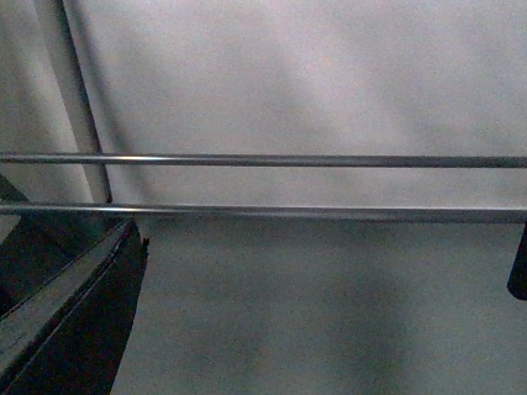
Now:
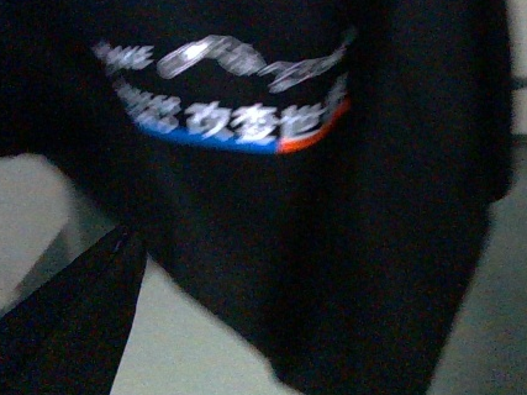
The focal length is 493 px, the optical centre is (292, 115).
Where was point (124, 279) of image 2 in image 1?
on the gripper
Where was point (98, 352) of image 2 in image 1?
on the gripper
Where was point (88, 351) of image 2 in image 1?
on the gripper
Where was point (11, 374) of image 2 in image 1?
on the gripper
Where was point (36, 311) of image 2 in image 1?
on the gripper
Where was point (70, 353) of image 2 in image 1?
on the gripper
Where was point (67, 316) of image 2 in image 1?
on the gripper
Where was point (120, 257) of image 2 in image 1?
on the gripper
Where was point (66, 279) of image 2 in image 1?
on the gripper
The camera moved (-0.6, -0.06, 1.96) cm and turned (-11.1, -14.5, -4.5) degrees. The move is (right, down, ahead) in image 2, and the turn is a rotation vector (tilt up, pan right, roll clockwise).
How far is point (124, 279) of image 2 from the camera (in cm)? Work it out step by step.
Match in image 1: it moves with the camera, so can't triangulate
Depth by eye ≈ 8.9 cm
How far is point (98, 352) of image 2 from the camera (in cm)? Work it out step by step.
Match in image 1: it moves with the camera, so can't triangulate
Depth by eye ≈ 8.2 cm
